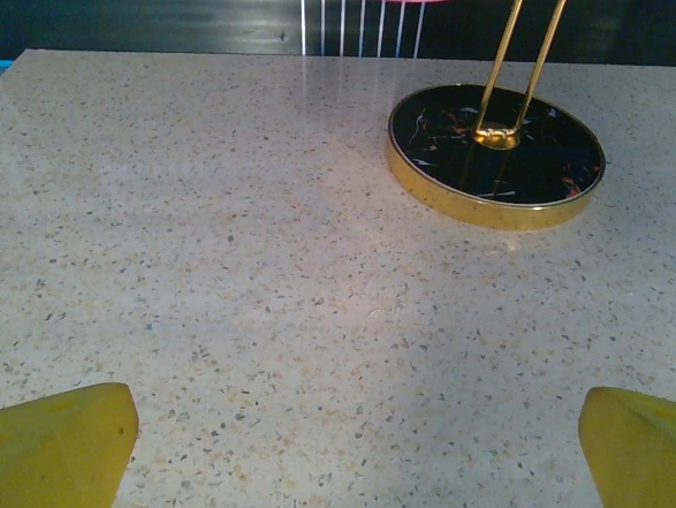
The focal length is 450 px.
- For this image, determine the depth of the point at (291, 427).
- Approximately 19.9 cm.
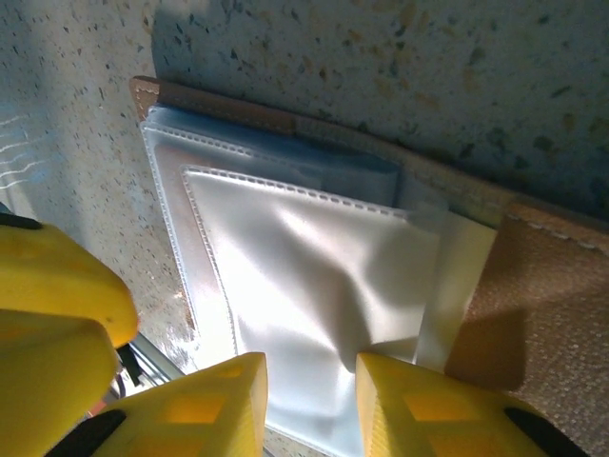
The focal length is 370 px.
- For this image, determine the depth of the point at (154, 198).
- Approximately 14.5 cm.
